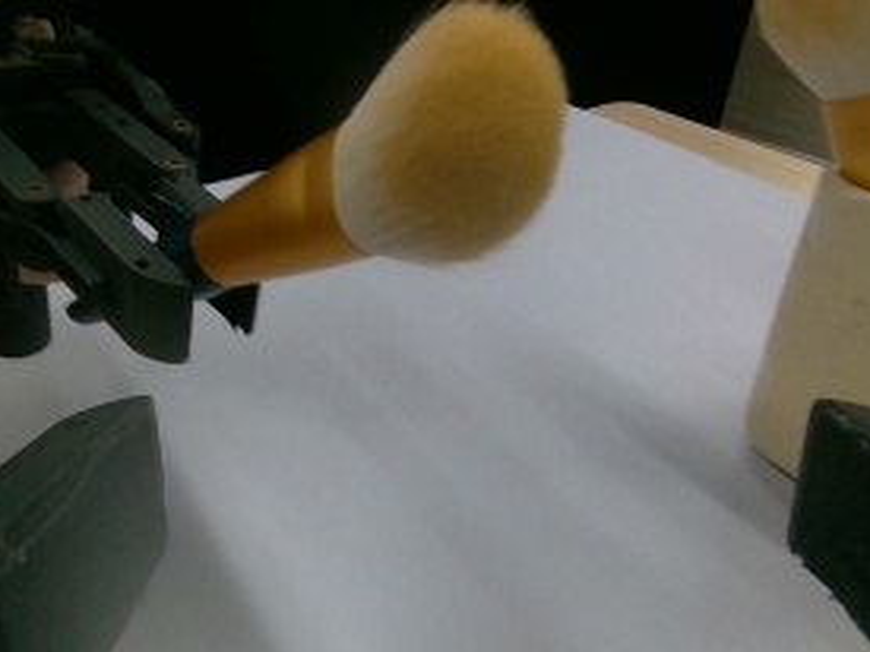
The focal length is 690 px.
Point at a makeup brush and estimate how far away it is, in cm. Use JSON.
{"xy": [416, 185], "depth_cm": 8.8}
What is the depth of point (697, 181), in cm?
44.3
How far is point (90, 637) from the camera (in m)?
0.069
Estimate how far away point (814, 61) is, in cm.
17.8
